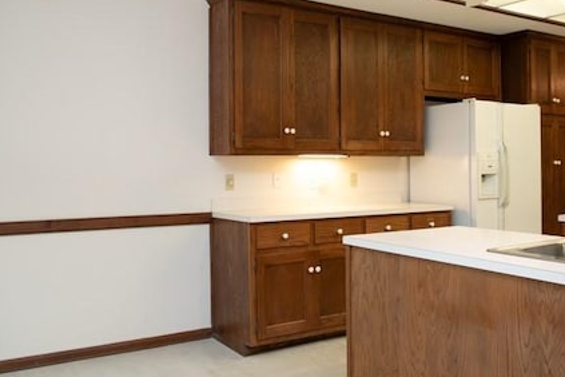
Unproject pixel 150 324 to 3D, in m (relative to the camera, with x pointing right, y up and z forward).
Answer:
(-0.84, -0.86, 3.75)

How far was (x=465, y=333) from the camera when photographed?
1986 mm

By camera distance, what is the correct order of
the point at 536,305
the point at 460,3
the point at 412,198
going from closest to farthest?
the point at 536,305, the point at 460,3, the point at 412,198

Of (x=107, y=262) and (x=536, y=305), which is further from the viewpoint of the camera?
(x=107, y=262)

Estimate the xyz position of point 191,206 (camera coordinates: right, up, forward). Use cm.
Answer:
(-61, -12, 387)

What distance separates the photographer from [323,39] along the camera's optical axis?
3.97 m

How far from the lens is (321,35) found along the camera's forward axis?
13.0ft

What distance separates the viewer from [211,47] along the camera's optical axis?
3.86 meters

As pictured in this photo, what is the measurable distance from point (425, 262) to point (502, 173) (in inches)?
99.5

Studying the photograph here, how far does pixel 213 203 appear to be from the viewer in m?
3.93

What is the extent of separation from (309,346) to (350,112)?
164 centimetres

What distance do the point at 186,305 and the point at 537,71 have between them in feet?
11.5

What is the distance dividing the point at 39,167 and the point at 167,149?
2.55 ft

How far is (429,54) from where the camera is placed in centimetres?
451

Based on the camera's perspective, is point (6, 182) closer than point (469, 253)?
No

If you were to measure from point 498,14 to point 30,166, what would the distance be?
3419 mm

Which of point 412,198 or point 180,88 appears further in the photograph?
point 412,198

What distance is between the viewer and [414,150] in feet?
14.7

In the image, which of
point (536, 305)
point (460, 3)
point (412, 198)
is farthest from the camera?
point (412, 198)

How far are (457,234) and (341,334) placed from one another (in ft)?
5.34

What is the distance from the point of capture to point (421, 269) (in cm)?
216

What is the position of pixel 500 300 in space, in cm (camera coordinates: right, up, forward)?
(71, -36, 185)

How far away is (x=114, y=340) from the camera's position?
11.9 ft
